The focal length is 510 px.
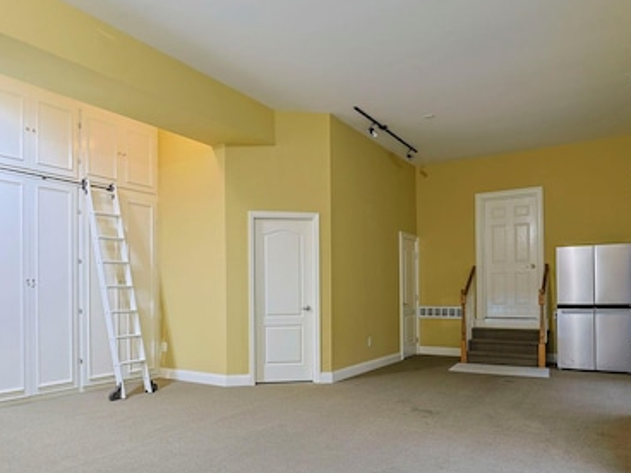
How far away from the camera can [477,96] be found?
5.98m

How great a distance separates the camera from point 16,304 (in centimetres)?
452

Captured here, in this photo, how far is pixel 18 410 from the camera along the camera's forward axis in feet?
13.9

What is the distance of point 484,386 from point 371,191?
2897 millimetres

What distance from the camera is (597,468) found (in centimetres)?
324

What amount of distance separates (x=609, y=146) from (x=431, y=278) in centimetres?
301

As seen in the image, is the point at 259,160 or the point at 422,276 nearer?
the point at 259,160

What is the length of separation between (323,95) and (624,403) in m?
4.21

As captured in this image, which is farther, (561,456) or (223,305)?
(223,305)

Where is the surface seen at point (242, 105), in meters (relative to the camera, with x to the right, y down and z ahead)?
(-0.81, -1.37, 5.54)

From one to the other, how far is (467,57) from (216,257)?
10.3ft

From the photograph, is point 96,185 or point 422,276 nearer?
point 96,185

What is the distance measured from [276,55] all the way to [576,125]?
4.42 metres

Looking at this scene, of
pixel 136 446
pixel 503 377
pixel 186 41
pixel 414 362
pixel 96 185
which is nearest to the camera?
pixel 136 446

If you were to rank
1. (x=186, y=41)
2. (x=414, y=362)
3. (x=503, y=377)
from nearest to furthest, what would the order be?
(x=186, y=41) < (x=503, y=377) < (x=414, y=362)

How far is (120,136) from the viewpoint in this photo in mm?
5791

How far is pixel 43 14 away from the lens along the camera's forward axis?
11.2 feet

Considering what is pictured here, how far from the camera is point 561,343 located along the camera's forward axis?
24.2 ft

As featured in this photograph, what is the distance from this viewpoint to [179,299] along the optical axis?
5988mm

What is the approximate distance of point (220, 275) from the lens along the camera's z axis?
574cm

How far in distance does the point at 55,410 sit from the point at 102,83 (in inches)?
113

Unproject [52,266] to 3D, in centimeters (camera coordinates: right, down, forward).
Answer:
(-268, 30, 488)

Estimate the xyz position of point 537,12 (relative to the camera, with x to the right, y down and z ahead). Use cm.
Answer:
(160, -164, 432)
